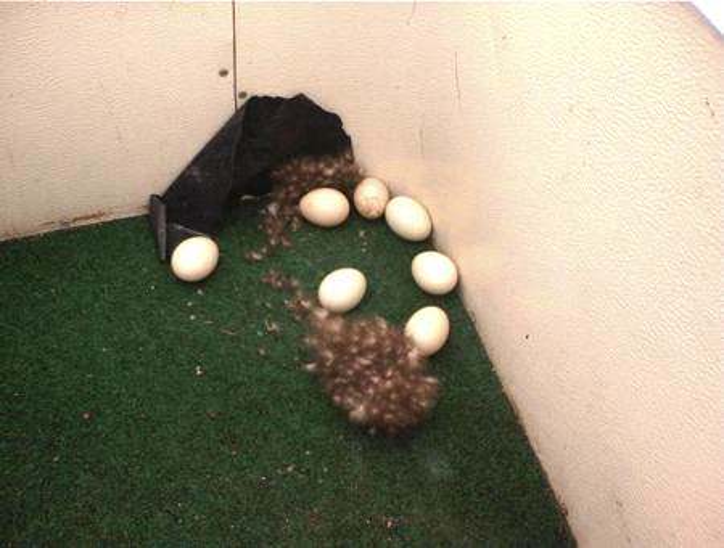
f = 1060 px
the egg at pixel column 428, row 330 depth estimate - 1.26 metres
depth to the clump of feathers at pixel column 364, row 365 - 1.23 metres
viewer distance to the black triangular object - 1.35 metres
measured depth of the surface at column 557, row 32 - 1.05 metres
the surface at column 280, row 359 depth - 1.28 metres
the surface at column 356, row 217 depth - 1.42 metres
